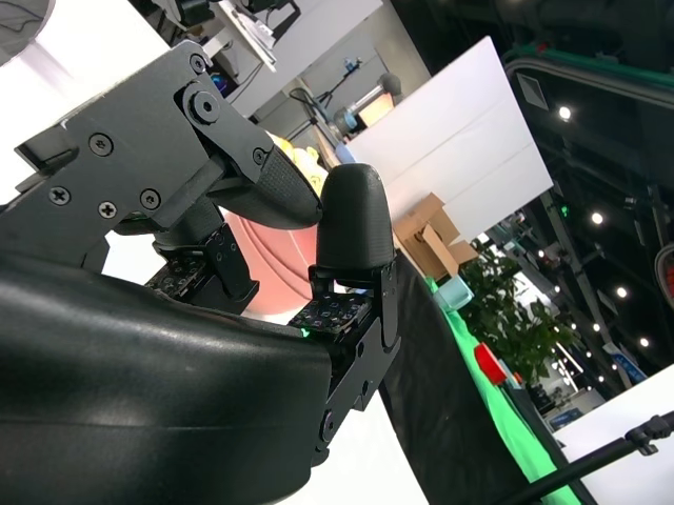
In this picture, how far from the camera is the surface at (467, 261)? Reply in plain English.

In camera coordinates, the surface at (467, 261) has a depth of 2.35 meters.

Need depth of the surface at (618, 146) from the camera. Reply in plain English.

The estimated depth of the surface at (618, 146) from the camera is 3.53 meters.

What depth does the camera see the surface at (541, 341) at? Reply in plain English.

The surface at (541, 341) appears at a camera distance of 3.57 meters.

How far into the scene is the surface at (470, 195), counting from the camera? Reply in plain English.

The surface at (470, 195) appears at a camera distance of 2.44 meters.

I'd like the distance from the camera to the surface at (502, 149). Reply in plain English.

From where the picture was taken, the surface at (502, 149) is about 2.35 meters away.

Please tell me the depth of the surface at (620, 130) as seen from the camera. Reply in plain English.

In this image, the depth of the surface at (620, 130) is roughly 3.37 meters.

